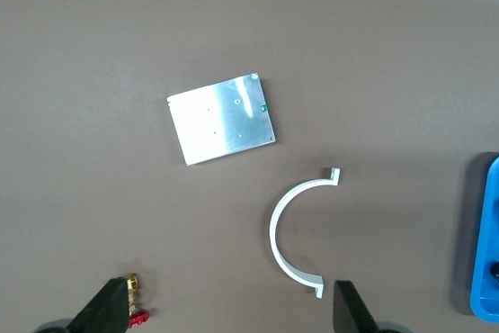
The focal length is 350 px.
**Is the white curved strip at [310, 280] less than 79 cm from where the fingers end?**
yes

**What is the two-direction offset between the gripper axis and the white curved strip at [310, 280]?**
right: 9.8 cm, down: 14.2 cm

